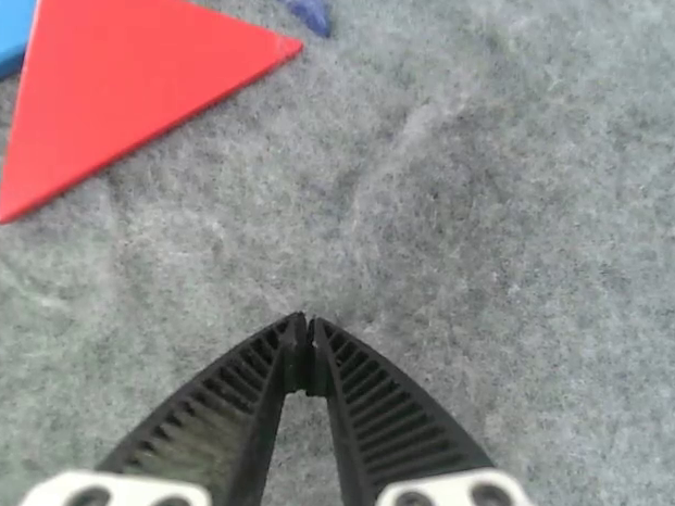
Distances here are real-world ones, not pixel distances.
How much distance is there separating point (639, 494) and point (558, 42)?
0.502 feet

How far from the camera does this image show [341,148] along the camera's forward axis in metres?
0.150

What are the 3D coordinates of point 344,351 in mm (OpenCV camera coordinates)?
(2, 24, 118)

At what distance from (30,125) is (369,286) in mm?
99

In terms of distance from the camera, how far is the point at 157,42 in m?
0.134

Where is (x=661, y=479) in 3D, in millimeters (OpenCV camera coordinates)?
(106, 74, 159)

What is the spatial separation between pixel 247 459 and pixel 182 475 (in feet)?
0.035

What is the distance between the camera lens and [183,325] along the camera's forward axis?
0.136 meters

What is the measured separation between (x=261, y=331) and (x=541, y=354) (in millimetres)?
92

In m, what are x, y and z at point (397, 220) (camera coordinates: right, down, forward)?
(0.018, -0.010, 0.151)

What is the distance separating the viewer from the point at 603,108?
6.69 inches

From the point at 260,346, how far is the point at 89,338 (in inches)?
1.93

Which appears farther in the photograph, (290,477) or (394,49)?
(394,49)

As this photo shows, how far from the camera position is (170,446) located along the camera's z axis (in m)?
0.084

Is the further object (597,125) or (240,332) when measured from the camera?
(597,125)

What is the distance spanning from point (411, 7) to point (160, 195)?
0.100 meters

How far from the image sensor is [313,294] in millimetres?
144

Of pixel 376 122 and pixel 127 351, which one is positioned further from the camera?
pixel 376 122

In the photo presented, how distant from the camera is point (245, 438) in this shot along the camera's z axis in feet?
0.282

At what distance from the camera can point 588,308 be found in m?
0.160

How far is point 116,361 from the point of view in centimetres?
13.3
